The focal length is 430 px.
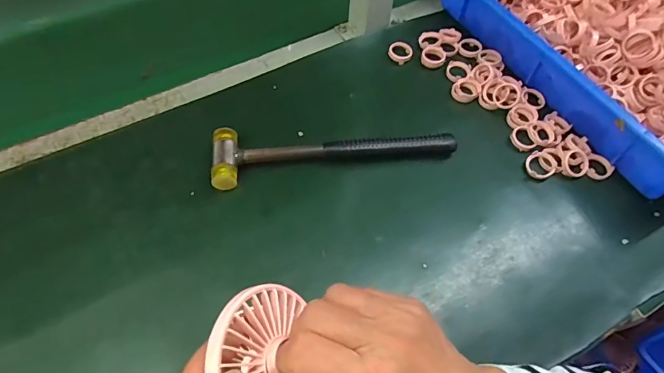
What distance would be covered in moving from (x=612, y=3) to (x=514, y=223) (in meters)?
0.28

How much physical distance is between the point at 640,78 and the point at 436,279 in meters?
0.30

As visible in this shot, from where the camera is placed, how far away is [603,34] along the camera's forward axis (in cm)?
44.8

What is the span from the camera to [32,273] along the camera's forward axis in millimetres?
366

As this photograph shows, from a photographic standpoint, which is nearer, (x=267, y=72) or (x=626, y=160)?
(x=626, y=160)

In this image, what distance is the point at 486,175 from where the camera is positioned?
42.9 cm

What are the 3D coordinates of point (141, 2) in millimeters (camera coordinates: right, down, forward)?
(-268, -259, 604)

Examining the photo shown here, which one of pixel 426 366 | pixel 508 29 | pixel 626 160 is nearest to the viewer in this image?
pixel 426 366

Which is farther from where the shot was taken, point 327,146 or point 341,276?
point 327,146

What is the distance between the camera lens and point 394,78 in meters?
0.49

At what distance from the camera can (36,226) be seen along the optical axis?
38.7 cm

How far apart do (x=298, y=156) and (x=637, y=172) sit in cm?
32.5

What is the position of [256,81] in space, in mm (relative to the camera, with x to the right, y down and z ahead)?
(-86, -119, 487)

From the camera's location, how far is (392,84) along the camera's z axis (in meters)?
0.49

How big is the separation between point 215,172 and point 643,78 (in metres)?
0.43

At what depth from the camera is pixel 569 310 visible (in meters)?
0.37

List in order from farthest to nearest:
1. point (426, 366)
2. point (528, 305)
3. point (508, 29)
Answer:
point (508, 29)
point (528, 305)
point (426, 366)

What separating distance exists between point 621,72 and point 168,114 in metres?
0.48

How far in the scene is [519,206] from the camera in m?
0.41

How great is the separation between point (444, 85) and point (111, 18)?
46.9 cm

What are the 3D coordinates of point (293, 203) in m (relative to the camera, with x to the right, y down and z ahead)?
(-0.036, 0.016, 0.406)

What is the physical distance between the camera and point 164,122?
455 millimetres

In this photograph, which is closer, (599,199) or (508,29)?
(599,199)
